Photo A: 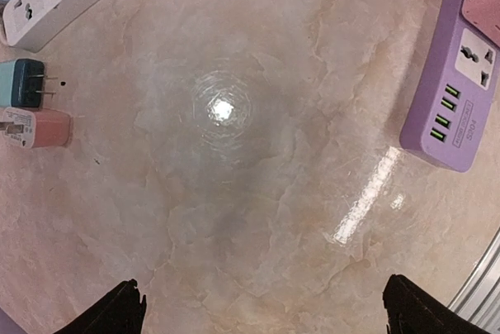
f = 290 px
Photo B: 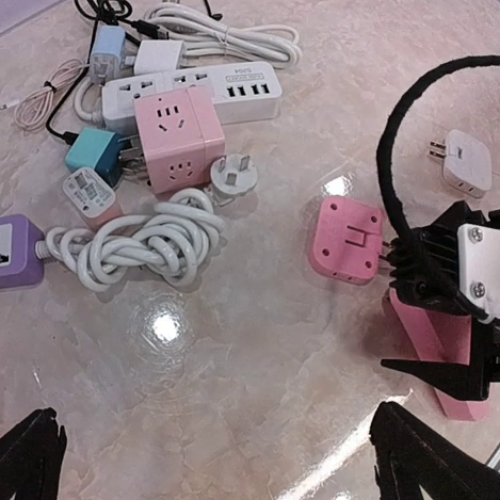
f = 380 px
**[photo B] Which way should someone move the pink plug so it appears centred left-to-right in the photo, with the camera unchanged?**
left

